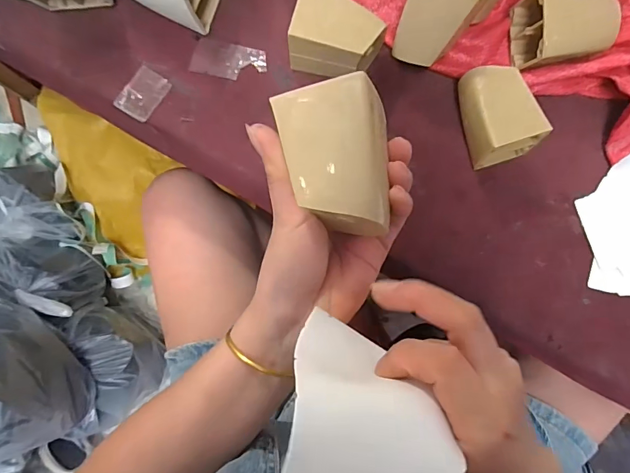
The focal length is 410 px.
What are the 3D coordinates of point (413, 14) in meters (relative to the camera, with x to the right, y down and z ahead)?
(0.084, -0.182, 0.349)

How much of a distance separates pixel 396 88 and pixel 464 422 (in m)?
0.31

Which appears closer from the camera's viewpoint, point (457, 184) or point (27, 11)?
point (457, 184)

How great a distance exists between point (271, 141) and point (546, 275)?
0.972ft

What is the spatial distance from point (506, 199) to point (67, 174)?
0.98m

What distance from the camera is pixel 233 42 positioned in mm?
417

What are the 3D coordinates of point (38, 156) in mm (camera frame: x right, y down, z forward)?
(-671, -191, 1129)

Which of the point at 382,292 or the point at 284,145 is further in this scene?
the point at 284,145

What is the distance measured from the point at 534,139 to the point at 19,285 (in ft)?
3.13

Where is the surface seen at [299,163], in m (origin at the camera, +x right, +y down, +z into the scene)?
(-0.006, -0.037, 0.223)

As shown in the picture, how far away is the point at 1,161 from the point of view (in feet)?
3.69

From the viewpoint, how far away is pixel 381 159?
22.7cm

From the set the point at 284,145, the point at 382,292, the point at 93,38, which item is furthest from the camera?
the point at 93,38

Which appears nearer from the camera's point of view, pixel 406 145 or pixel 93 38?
pixel 406 145

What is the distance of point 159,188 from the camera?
0.53m

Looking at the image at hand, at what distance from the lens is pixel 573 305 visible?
1.204ft

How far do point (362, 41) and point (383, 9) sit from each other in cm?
6.2

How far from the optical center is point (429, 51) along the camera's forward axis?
357 mm

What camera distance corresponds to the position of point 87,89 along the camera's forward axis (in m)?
0.42

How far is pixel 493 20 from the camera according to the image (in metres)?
0.40

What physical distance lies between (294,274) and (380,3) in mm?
291

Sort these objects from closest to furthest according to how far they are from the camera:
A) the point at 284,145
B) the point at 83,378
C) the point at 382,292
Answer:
the point at 382,292, the point at 284,145, the point at 83,378

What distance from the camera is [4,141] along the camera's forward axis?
112.7cm
